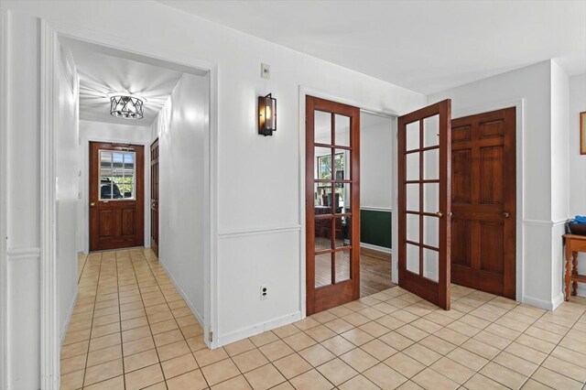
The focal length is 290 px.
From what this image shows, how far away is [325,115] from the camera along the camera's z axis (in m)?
3.23

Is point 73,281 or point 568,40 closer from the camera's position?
point 568,40

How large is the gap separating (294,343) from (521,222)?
284cm

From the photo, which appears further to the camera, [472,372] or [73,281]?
[73,281]

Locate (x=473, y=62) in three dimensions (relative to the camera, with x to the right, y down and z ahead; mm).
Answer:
(1952, -1428, 3111)

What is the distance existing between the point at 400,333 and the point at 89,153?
6306 mm

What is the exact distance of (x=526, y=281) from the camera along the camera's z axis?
3211 millimetres

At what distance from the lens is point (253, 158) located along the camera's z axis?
2.53m

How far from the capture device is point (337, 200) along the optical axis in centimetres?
322

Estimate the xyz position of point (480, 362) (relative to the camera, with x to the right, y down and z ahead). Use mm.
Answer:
(1364, 1224, 2100)

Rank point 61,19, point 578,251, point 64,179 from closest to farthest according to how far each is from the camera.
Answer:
point 61,19, point 64,179, point 578,251

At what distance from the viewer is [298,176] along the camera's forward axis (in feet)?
9.20

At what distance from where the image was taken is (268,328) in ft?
8.55

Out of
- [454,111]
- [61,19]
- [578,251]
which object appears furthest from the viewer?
[454,111]

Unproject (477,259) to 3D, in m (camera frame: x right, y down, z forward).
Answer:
(2.32, 0.81, 3.62)

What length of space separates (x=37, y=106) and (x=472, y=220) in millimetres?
4340

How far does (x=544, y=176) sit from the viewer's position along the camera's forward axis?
307cm

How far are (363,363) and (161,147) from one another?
4.25 m

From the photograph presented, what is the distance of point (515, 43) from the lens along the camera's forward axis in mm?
2701

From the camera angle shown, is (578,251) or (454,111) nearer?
(578,251)

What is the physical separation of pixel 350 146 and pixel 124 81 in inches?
111

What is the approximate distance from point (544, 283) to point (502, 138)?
165 cm

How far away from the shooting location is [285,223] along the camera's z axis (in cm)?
273
